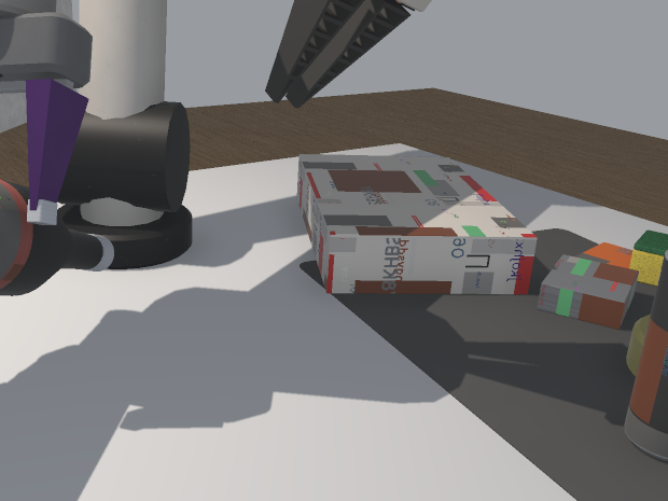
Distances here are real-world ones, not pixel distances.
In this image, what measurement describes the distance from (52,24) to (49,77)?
0.107 ft

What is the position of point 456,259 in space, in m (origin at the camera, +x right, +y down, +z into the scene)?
(0.113, 0.008, 0.722)

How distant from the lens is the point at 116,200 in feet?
2.436

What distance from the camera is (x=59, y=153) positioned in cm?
48.2

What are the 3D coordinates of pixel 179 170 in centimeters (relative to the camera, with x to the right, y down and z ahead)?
(-15.6, -8.1, 77.5)

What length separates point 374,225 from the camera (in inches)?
28.55

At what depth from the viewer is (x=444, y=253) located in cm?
71.9

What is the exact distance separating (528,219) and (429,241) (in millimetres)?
303

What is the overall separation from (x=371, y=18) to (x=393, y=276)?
0.266 m

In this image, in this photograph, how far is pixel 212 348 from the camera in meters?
0.606

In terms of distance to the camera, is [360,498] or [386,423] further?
[386,423]

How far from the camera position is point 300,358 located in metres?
0.602

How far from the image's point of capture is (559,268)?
74.2cm

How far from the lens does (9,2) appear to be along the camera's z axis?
0.467 m

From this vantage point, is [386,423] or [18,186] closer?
[18,186]

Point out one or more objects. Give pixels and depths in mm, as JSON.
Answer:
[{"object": "box", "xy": [588, 291], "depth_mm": 695}]

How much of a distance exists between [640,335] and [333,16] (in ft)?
1.094

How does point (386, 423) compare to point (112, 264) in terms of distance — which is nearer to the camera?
point (386, 423)
